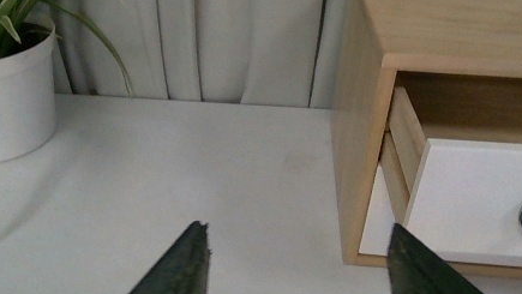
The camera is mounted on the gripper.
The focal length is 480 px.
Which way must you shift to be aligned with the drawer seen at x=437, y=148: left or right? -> Right
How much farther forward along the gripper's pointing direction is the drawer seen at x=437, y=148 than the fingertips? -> 0.151 meters
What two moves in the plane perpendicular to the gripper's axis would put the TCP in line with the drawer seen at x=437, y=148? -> Right by 0.096 meters, then down by 0.065 meters
